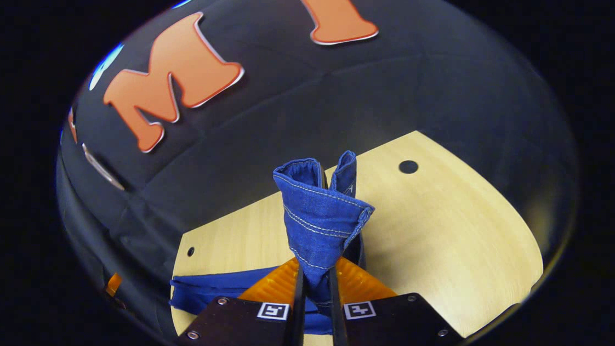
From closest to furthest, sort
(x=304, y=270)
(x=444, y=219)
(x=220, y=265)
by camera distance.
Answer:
(x=304, y=270), (x=444, y=219), (x=220, y=265)

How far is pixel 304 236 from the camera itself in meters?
0.101

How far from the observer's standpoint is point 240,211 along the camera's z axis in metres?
0.543

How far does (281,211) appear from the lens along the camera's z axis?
0.458m

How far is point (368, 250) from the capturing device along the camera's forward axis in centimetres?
27.5

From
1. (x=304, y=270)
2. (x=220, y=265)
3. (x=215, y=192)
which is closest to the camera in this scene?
(x=304, y=270)

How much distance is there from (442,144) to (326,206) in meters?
0.603

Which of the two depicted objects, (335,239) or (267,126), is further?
(267,126)

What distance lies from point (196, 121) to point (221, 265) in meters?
0.423

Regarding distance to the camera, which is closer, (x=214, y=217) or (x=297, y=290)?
(x=297, y=290)

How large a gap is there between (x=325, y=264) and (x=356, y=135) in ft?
1.310

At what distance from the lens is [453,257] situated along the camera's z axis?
7.16 inches

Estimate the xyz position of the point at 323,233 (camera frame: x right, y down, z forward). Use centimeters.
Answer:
(0.9, 4.0, 9.6)

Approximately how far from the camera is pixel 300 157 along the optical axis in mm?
450

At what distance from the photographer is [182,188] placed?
0.430 m

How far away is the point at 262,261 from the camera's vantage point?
13.61 inches

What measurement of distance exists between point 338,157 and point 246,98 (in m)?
0.296

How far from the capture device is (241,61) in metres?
0.246

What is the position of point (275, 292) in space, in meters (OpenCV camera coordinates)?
(-0.020, 0.079, 0.079)

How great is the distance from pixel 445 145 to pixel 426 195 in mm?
323

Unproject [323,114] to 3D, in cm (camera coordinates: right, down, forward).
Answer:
(3.4, -14.9, 37.2)

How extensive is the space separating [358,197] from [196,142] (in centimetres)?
40.7
